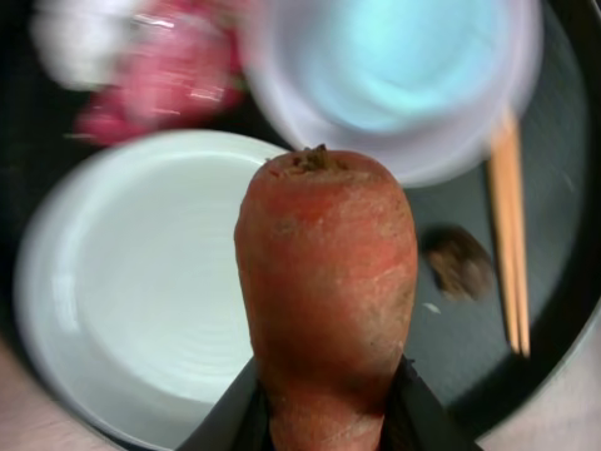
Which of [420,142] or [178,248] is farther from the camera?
[178,248]

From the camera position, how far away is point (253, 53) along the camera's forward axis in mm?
202

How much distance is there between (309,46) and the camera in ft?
0.670

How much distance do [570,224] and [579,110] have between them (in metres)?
0.070

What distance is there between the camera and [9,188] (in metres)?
0.220

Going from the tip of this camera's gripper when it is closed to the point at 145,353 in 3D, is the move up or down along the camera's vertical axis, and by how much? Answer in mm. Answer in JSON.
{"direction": "down", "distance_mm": 41}

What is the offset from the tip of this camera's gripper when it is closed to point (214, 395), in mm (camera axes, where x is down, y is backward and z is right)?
(71, -160, -59)

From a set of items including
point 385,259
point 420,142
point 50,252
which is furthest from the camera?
point 50,252

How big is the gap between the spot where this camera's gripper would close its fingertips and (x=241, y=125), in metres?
0.157

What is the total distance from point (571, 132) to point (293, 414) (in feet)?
0.789

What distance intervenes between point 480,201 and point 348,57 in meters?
0.114

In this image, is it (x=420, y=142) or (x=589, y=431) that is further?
(x=589, y=431)

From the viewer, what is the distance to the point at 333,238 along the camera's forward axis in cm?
6.5

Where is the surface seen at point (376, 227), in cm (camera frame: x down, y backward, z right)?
(0.0, -6.7, 1.3)

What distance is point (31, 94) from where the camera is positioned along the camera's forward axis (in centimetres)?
21.2

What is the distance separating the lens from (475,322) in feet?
0.842

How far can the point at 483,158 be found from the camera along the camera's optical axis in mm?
232

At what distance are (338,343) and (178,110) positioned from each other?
171mm

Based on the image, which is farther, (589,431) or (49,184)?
(589,431)

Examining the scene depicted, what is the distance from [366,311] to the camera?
2.67 inches

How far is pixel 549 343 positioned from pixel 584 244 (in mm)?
69

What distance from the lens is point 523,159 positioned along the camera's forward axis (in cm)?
23.2

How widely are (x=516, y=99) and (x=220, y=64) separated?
0.523 feet

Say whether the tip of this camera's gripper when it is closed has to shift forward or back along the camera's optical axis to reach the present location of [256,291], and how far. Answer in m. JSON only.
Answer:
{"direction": "back", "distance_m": 0.023}

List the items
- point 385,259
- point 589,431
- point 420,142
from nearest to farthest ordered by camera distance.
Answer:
point 385,259
point 420,142
point 589,431

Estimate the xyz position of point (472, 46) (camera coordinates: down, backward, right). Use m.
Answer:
(-0.094, -0.207, 0.091)

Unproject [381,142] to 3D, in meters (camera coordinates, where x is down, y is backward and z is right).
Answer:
(-0.043, -0.208, 0.042)
